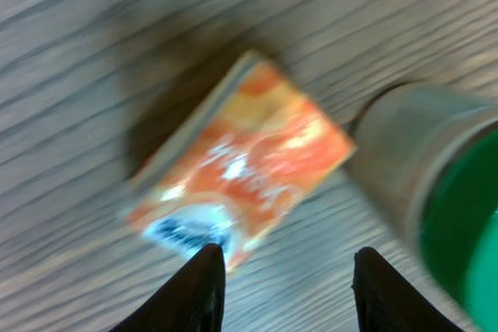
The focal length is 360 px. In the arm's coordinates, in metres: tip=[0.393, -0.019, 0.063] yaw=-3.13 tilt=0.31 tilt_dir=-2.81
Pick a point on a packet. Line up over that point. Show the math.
Packet: pixel (258, 145)
Where the gripper would land: (265, 202)
Gap right in the image: about -0.003 m
Gap up in the image: about 0.022 m
Image right, in the arm's axes = (cos(yaw), sin(yaw)) = (cos(-3.13), sin(-3.13)) = (-1.000, -0.012)
Image up, in the arm's axes = (-sin(yaw), cos(yaw)) = (0.012, -1.000)
Move = gap right * image right + gap up * image up = -0.003 * (-1.000, -0.012) + 0.022 * (0.012, -1.000) = (0.003, -0.022) m
Goal = tip + move = (0.393, -0.019) + (0.003, -0.022) = (0.396, -0.041) m
Distance to move = sqrt(0.003^2 + (-0.022)^2) = 0.022 m
Already lined up (within 0.02 m)? 0.022 >= 0.02, so no
